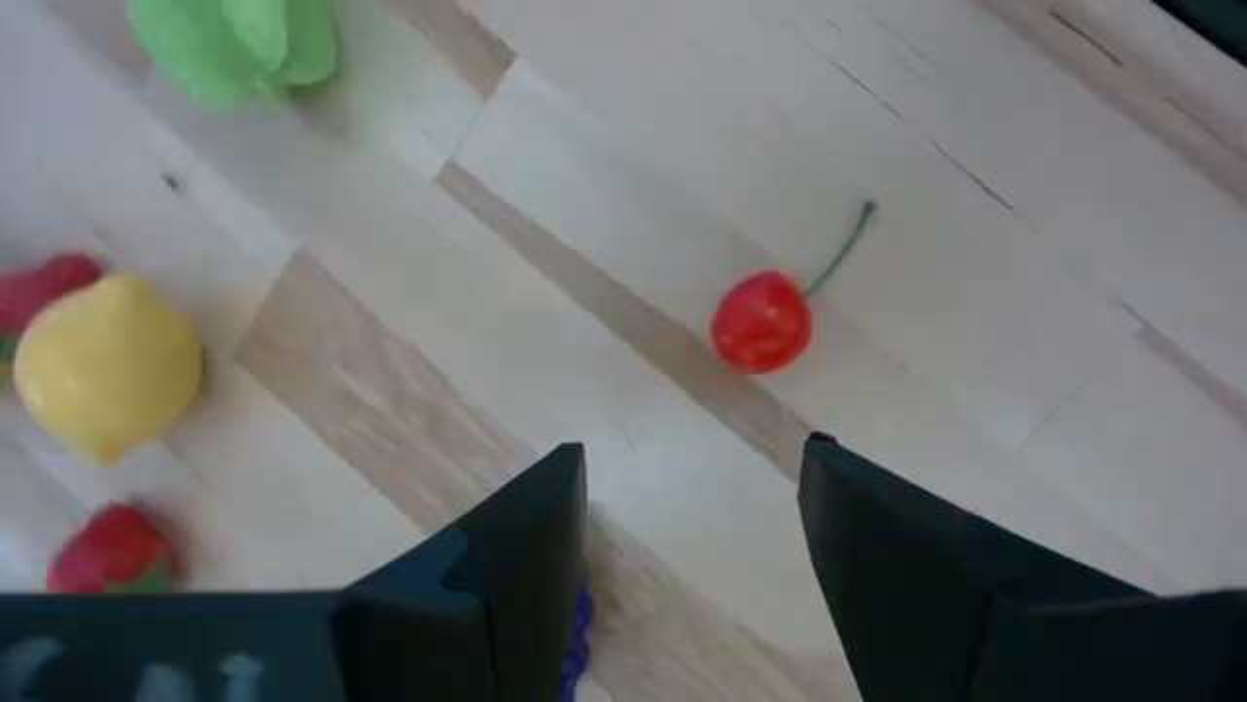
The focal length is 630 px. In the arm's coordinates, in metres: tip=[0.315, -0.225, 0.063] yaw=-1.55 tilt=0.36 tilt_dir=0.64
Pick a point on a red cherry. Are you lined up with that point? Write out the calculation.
Red cherry: pixel (758, 320)
Where the gripper would land: (720, 411)
Gap right in the picture ≈ 0.012 m
Gap up in the picture ≈ 0.025 m
Picture right, in the arm's axes = (cos(yaw), sin(yaw)) = (cos(-1.55), sin(-1.55)) = (0.021, -1.000)
Picture up, in the arm's axes = (-sin(yaw), cos(yaw)) = (1.000, 0.021)
Move = gap right × picture right + gap up × picture up = 0.012 × (0.021, -1.000) + 0.025 × (1.000, 0.021) = (0.025, -0.011) m
New position = tip + move = (0.315, -0.225) + (0.025, -0.011) = (0.340, -0.236) m
Distance to move = √(0.025² + (-0.011)²) = 0.027 m
Lined up (within 0.02 m)? 0.027 ≥ 0.02, so no
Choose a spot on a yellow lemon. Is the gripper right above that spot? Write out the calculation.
Yellow lemon: pixel (108, 361)
Where the gripper would land: (720, 411)
Gap right in the picture ≈ -0.169 m
Gap up in the picture ≈ 0.016 m
Picture right, in the arm's axes = (cos(yaw), sin(yaw)) = (cos(-1.55), sin(-1.55)) = (0.021, -1.000)
Picture up, in the arm's axes = (-sin(yaw), cos(yaw)) = (1.000, 0.021)
Move = gap right × picture right + gap up × picture up = -0.169 × (0.021, -1.000) + 0.016 × (1.000, 0.021) = (0.012, 0.169) m
New position = tip + move = (0.315, -0.225) + (0.012, 0.169) = (0.327, -0.056) m
Distance to move = √(0.012² + 0.169²) = 0.169 m
Lined up (within 0.02 m)? 0.169 ≥ 0.02, so no
